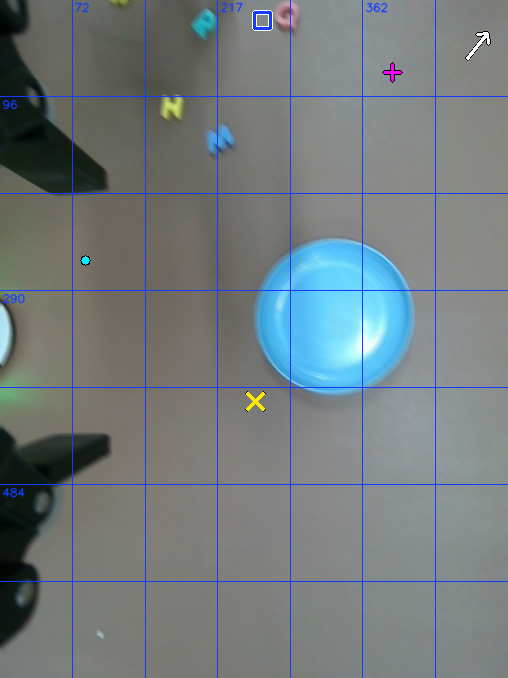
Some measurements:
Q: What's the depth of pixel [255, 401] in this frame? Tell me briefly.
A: Around 0.567 metres.
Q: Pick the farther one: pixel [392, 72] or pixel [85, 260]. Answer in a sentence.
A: Pixel [85, 260] sits farther back.
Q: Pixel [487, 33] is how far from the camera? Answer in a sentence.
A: The camera is 0.513 metres from pixel [487, 33].
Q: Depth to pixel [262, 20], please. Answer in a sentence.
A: Pixel [262, 20] sits about 0.593 metres away.
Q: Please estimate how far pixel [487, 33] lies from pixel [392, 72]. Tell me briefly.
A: Looks like 0.116 metres.
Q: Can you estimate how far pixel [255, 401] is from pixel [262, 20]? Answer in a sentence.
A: They're about 0.553 metres apart.
